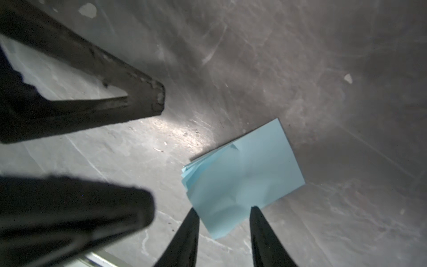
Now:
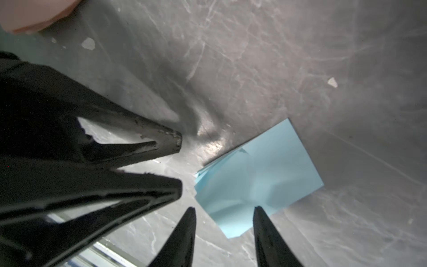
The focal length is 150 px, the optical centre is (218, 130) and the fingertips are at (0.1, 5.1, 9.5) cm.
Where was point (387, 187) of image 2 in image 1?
[385, 180]
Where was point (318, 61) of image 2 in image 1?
[337, 56]
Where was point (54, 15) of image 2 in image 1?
out of view
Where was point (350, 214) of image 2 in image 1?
[351, 206]
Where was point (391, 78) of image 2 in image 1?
[400, 79]
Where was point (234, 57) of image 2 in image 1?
[256, 43]
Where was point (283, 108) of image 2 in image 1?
[300, 100]
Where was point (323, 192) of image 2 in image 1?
[327, 185]
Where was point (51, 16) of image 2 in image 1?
out of view
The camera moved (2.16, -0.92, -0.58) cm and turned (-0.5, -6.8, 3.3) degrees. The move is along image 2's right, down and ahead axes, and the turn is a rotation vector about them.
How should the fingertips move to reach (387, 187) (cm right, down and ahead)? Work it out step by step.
In image 1: (385, 180)
Lens distortion: small
Without the rotation = (385, 180) rotated by (0.5, 6.8, -3.3) degrees = (434, 175)
Shift in x = 434 − 387 = 47 px
Pixels from centre = 434 − 218 = 216 px
Depth = (focal length × move right − pixels from centre × move ahead) / shift = (150 × 2.16 − 216 × (-0.58)) / 47 = (324 − (-125.28)) / 47 = 449.28 / 47 = 9.6 cm
Right of the camera ≈ 10.9 cm
Down from the camera ≈ 3.4 cm
Offset = (right, down, depth) − fingertips = (10.9, 3.4, 9.6) − (0.1, 5.1, 9.5) = (10.8, -1.7, 0.1) cm
Between the fingers? no
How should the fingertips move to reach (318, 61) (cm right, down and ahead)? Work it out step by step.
In image 1: (337, 56)
Lens distortion: small
Without the rotation = (337, 56) rotated by (0.5, 6.8, -3.3) degrees = (365, 38)
Shift in x = 365 − 318 = 47 px
Pixels from centre = 365 − 218 = 147 px
Depth = (focal length × move right − pixels from centre × move ahead) / shift = (150 × 2.16 − 147 × (-0.58)) / 47 = (324 − (-85.26)) / 47 = 409.26 / 47 = 8.7 cm
Right of the camera ≈ 5.8 cm
Down from the camera ≈ -3.8 cm
Offset = (right, down, depth) − fingertips = (5.8, -3.8, 8.7) − (0.1, 5.1, 9.5) = (5.7, -8.9, -0.8) cm
Between the fingers? no
